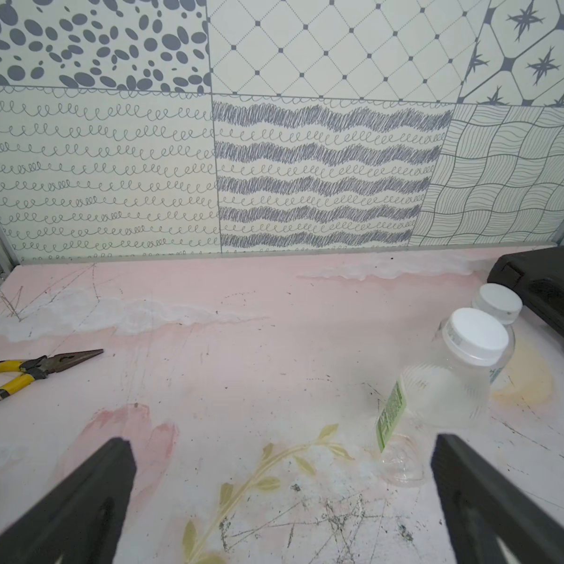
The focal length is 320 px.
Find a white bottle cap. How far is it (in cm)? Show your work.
Position in the image: (474, 335)
Opposite edges: (459, 357), (491, 315)
Apparent size = sqrt((491 - 459)^2 + (357 - 315)^2) = 53 px
Physical size ≈ 4.0 cm
Depth = focal length * physical size / apparent size = 320 * 4.0 / 53 = 24.2 cm
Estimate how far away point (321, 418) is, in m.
0.387
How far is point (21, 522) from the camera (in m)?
0.064
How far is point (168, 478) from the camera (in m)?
0.328
